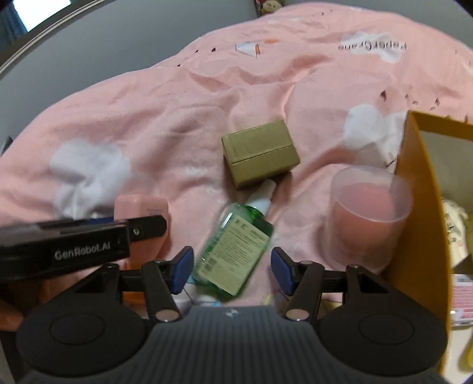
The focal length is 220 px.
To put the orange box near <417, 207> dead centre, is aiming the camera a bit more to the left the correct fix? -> no
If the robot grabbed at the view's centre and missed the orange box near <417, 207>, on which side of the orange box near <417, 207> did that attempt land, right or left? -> left
